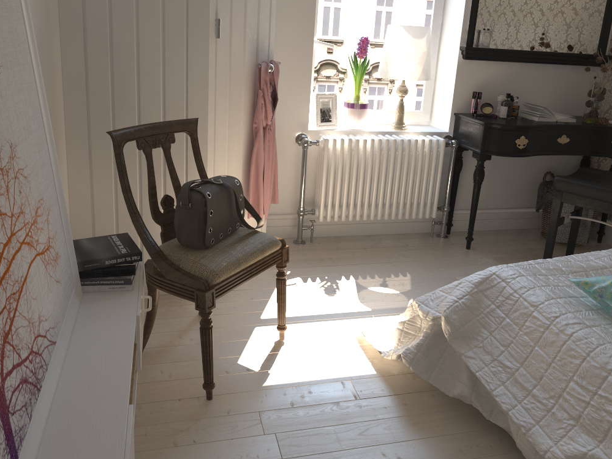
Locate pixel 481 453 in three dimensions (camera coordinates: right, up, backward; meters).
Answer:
(0.57, -0.72, -1.82)

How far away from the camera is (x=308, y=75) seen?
3120mm

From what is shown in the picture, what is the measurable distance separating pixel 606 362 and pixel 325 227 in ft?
7.06

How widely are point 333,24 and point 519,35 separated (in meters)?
1.20

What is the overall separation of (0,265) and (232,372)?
1.24 meters

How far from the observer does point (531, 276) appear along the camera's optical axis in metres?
1.89

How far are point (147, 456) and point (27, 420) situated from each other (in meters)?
0.70

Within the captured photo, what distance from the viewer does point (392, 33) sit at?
3.19m

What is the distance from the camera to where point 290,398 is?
2013 mm

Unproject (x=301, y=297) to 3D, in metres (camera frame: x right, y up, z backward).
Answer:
(-0.02, -0.33, -2.73)

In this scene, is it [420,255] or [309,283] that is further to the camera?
[420,255]

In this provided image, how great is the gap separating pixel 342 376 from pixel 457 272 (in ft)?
4.10

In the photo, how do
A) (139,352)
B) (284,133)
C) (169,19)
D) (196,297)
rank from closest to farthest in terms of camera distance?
(139,352)
(196,297)
(169,19)
(284,133)

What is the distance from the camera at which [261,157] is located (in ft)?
8.95

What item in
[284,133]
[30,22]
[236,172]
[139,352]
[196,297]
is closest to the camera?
[30,22]

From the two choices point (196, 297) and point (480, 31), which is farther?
point (480, 31)

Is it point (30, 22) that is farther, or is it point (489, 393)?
point (489, 393)

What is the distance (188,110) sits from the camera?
7.87ft

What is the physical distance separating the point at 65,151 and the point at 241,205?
33.1 inches

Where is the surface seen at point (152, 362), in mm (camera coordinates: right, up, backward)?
(-594, -512, -2161)

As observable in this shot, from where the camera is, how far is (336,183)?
3253mm

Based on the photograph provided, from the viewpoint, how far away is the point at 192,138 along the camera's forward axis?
2259 mm

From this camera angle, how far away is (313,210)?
3326 millimetres
